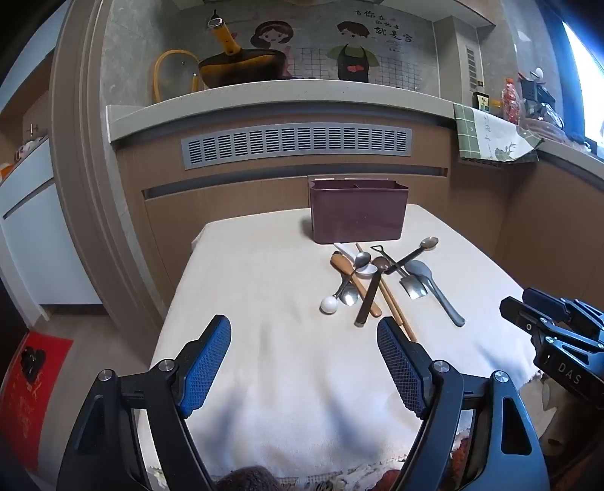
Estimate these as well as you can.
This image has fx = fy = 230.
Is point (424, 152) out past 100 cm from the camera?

no

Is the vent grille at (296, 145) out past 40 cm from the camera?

yes

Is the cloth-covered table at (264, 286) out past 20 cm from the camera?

yes

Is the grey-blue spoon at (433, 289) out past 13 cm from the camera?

yes

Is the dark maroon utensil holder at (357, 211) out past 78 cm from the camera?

no

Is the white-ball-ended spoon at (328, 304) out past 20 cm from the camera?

yes

